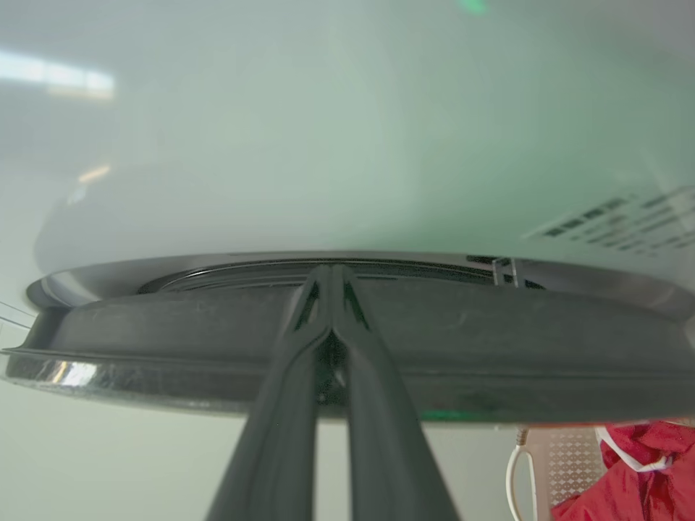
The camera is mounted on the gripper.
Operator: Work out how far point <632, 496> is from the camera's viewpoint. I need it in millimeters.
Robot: That's 426 mm.
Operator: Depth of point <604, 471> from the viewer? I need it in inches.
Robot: Estimated at 21.4 in.
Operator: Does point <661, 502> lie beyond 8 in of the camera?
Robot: Yes
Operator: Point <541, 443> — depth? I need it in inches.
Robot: I'd say 21.3 in.
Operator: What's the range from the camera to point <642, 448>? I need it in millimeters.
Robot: It's roughly 436 mm from the lens.
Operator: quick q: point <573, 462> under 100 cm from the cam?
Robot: Yes
